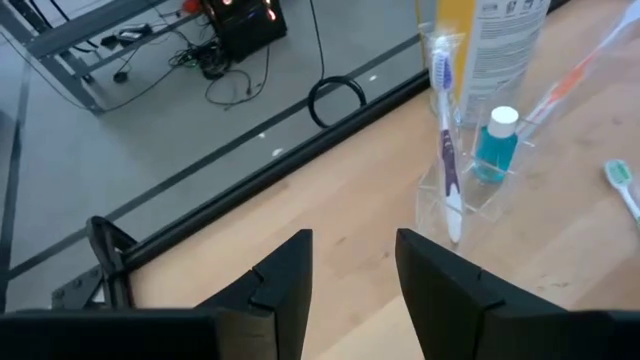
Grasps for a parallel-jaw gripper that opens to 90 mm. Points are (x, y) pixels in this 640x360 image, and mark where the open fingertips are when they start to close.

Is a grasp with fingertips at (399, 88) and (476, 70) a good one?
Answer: Yes

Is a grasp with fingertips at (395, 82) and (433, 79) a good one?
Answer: No

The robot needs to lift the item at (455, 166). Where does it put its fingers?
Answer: [[420, 101], [470, 81]]

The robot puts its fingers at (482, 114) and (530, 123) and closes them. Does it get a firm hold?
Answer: No

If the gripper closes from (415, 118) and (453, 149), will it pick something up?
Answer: No

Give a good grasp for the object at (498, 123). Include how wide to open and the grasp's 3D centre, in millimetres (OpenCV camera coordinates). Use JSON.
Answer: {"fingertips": [[470, 139], [528, 137]], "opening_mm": 52, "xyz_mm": [174, -43, 317]}

